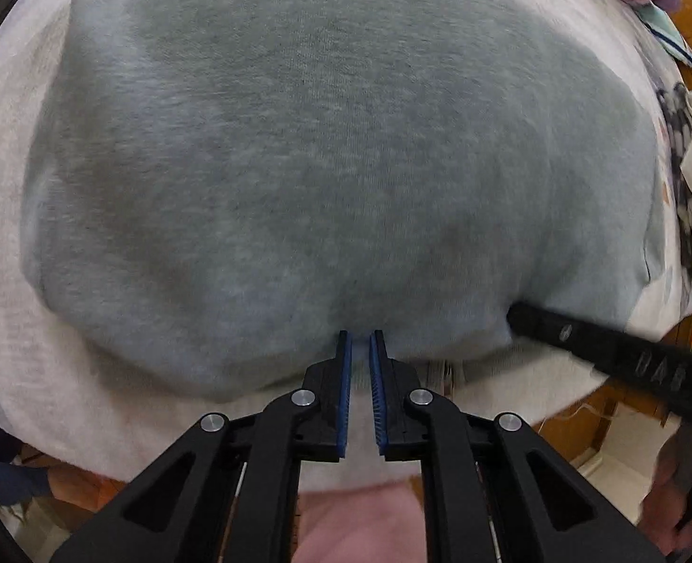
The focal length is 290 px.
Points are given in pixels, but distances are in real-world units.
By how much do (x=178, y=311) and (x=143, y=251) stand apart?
30 millimetres

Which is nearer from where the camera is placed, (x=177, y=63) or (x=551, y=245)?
(x=177, y=63)

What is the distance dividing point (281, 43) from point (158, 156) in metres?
0.063

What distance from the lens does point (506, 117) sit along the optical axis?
100 millimetres

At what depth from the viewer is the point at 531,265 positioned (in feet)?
0.398

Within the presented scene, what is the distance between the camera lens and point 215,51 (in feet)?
0.254

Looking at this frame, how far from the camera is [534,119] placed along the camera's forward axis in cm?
10.2

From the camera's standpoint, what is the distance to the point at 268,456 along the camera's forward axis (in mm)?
54

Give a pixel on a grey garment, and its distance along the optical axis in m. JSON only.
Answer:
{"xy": [339, 164], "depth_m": 0.100}

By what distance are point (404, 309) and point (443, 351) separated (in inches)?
1.24

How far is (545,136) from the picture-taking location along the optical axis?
0.106 metres

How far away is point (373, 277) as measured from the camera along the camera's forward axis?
0.376 ft

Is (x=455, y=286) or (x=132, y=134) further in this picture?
(x=455, y=286)

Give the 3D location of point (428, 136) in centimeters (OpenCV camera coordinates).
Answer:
(3.2, -5.6, 9.9)

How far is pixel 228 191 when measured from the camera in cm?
9.8

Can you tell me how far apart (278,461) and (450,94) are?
134 mm

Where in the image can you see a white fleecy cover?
[7,108]

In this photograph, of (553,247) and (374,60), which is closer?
(374,60)

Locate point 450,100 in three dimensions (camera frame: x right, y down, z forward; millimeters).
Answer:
(42, -73, 95)
